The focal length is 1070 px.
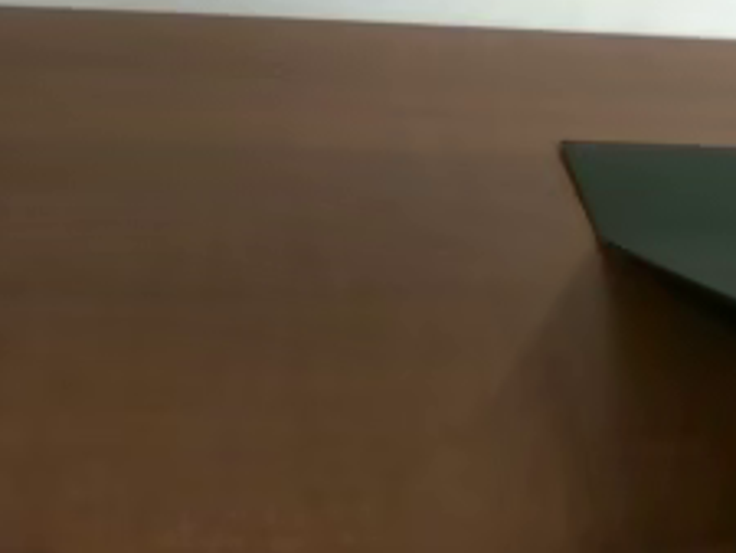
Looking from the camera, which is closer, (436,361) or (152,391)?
(152,391)

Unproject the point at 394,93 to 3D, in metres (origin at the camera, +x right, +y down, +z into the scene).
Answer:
(0.014, -0.096, 0.552)

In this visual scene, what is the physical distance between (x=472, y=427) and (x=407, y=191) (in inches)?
5.74

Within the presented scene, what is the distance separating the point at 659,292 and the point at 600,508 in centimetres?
12.4

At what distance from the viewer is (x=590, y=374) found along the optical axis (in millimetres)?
385

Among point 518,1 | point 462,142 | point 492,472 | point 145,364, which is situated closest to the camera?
point 492,472

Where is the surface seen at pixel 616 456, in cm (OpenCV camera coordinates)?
(8.1, 5.8, 35.3)

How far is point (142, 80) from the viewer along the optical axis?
541 mm

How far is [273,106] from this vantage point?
530 millimetres

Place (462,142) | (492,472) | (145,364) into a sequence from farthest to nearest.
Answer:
(462,142), (145,364), (492,472)

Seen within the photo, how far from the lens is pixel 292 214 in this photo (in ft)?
1.482

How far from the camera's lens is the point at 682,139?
0.538 meters

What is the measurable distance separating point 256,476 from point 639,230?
215 mm

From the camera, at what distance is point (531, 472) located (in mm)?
345

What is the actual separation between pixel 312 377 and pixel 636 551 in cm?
11.9

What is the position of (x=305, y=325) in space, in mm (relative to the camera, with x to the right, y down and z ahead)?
(-22, 17, 394)

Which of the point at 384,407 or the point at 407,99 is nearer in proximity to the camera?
the point at 384,407

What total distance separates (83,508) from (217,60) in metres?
0.309

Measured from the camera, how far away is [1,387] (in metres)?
0.355

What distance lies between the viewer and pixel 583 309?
0.415 meters

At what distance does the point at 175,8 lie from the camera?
611mm

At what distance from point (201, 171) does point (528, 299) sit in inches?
6.23
